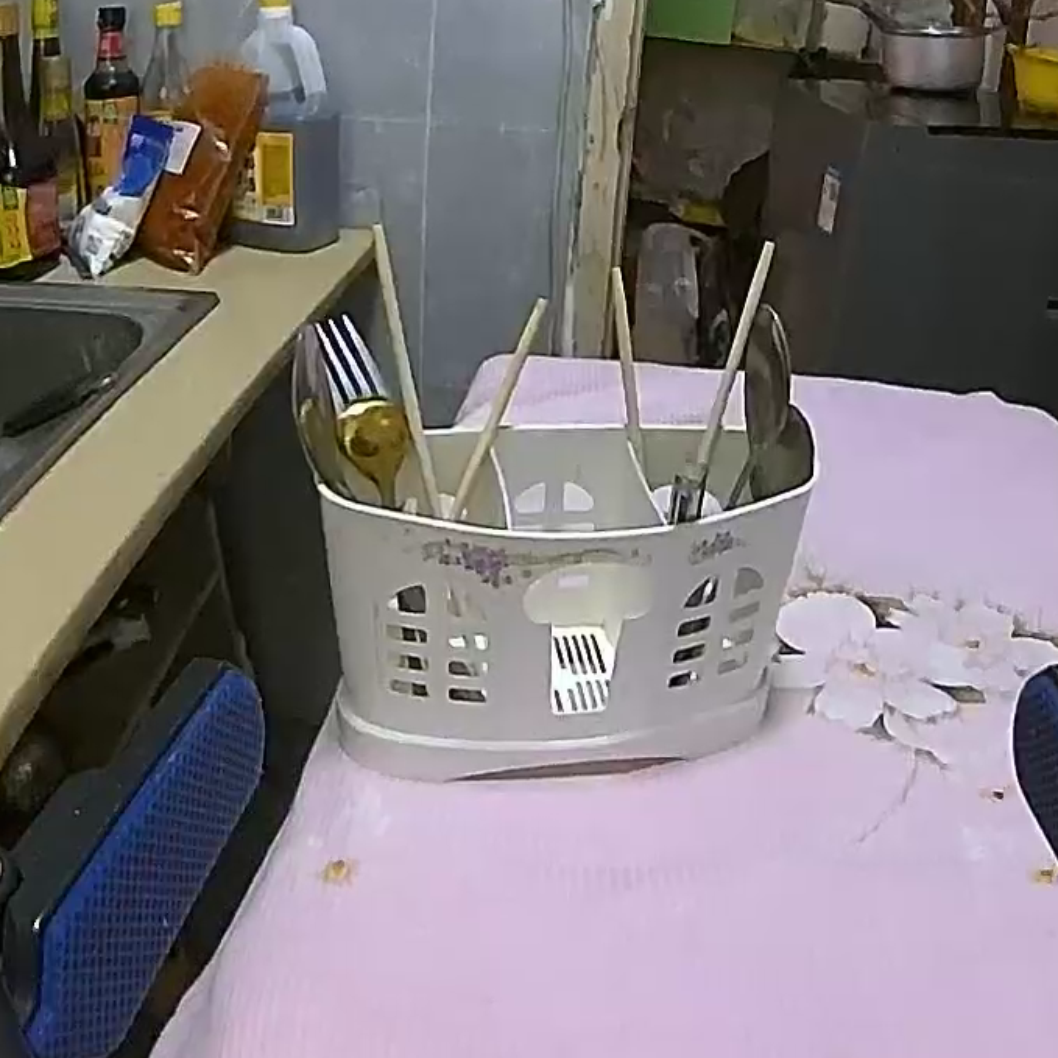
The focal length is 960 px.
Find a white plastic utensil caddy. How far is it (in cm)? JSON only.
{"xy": [546, 628], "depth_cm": 33.7}
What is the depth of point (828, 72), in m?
2.023
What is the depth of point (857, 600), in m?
0.493
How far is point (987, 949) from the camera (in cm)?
29.8
